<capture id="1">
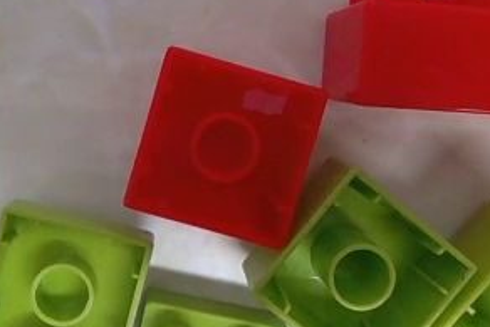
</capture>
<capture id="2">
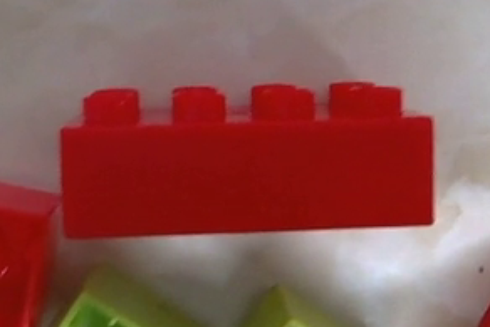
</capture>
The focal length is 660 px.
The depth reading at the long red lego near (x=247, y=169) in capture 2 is 0.111m.
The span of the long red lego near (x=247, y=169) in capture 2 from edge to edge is 0.020m.
